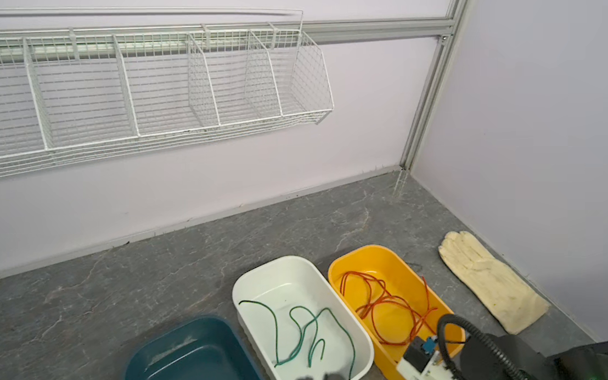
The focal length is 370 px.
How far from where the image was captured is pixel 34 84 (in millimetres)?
485

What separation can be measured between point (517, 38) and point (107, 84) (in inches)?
32.68

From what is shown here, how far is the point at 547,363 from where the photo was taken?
0.403 metres

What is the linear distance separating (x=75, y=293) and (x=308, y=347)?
1.398 ft

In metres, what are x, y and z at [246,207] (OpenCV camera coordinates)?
(-0.138, 0.040, 0.901)

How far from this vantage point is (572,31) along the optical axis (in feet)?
2.344

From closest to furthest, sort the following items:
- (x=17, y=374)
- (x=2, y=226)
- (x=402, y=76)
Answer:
(x=17, y=374)
(x=2, y=226)
(x=402, y=76)

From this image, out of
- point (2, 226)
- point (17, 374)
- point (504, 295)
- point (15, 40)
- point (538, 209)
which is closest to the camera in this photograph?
point (15, 40)

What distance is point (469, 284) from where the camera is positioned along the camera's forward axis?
0.787 m

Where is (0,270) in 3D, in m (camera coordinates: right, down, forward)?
(-0.562, 0.140, 0.699)

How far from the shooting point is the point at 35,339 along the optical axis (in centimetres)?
60.3

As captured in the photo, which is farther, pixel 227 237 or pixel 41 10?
pixel 227 237

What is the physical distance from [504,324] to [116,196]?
80.4 centimetres

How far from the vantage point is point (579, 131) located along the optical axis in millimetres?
737

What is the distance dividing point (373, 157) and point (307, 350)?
599 mm

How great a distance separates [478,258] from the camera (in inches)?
33.21

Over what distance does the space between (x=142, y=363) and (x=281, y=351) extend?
216 millimetres

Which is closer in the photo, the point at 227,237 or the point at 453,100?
the point at 227,237

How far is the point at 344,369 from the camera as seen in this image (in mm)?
619

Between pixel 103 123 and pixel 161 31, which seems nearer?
pixel 161 31

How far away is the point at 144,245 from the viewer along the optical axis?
2.531ft

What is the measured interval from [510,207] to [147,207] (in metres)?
0.843

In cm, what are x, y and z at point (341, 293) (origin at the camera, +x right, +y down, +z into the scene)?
(7.4, 18.8, 72.1)
